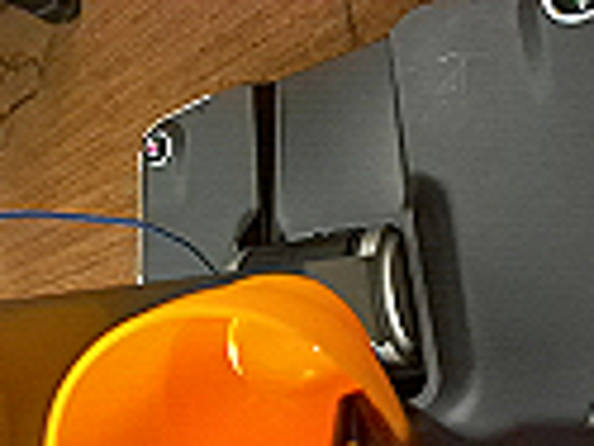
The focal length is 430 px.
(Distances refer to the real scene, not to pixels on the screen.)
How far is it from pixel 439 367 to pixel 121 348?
1.027 feet

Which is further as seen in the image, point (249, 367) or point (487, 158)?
point (487, 158)

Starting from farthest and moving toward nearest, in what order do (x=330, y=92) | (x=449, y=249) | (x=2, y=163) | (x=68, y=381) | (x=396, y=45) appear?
(x=2, y=163)
(x=330, y=92)
(x=396, y=45)
(x=449, y=249)
(x=68, y=381)

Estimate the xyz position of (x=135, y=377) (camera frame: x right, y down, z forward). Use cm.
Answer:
(-4.7, 4.5, 12.7)

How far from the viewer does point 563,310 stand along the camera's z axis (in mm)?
349

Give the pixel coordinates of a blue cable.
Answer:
(54, 215)

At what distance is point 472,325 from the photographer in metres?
0.378

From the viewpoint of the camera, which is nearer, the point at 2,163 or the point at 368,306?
the point at 368,306

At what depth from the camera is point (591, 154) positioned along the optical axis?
0.360m

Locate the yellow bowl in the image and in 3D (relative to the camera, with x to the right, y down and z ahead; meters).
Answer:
(230, 367), at (-0.025, 0.055, 0.162)

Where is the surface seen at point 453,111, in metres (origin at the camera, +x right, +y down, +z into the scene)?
(0.157, -0.112, 0.424)

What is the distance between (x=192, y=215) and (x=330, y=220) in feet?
0.670

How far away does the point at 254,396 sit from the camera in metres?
0.164

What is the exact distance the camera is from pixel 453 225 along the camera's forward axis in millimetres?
401

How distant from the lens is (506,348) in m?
0.363

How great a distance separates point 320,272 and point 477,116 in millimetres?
222

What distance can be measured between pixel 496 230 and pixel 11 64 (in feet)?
3.848

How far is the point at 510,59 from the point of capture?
405 mm

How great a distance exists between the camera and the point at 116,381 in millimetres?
122
